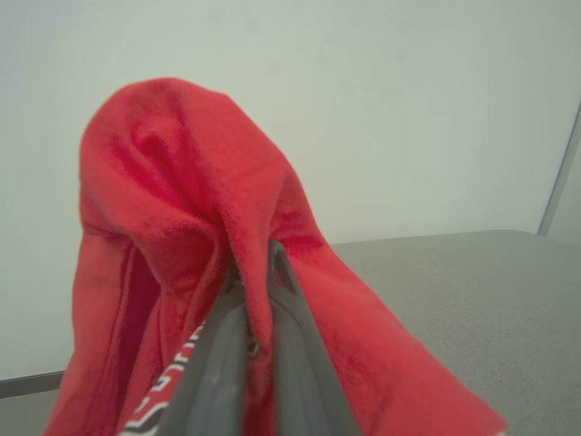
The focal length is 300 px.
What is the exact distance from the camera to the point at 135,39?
49.6 cm

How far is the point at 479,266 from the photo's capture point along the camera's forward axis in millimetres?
607

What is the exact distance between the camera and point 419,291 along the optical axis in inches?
19.13

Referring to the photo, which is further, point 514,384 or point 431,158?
point 431,158

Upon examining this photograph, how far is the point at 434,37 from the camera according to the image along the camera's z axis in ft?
2.203

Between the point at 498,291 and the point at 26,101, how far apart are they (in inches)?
33.54

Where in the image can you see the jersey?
[175,230]

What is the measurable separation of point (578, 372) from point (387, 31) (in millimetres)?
644

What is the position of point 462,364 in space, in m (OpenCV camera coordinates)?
(0.199, 0.170, 0.336)

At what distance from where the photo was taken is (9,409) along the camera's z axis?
0.547 metres

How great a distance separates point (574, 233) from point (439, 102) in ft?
1.743

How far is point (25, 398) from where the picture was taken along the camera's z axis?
1.899 feet

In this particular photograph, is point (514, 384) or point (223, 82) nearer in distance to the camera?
point (514, 384)

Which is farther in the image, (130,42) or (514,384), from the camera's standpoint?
(130,42)

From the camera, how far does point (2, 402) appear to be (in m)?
0.559

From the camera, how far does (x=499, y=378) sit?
0.312 meters

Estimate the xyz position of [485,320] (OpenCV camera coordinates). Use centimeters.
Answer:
(28.1, 14.6, 42.4)

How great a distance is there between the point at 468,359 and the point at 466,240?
19.46 inches
